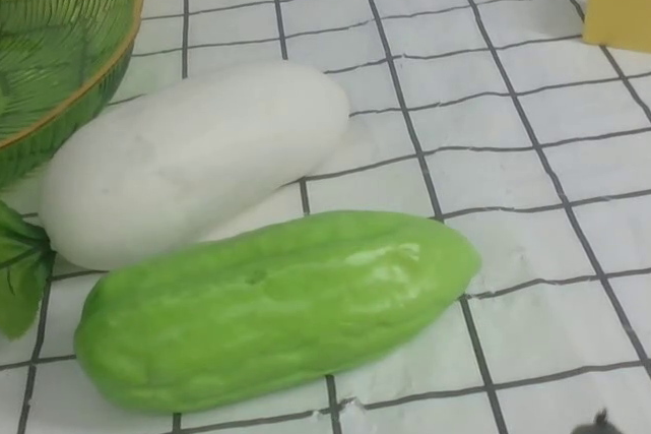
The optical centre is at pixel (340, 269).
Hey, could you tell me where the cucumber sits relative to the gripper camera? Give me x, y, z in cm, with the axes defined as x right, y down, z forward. (-1.7, 1.0, 26.1)
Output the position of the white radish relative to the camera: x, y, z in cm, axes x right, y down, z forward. (-5.2, -3.9, 31.7)
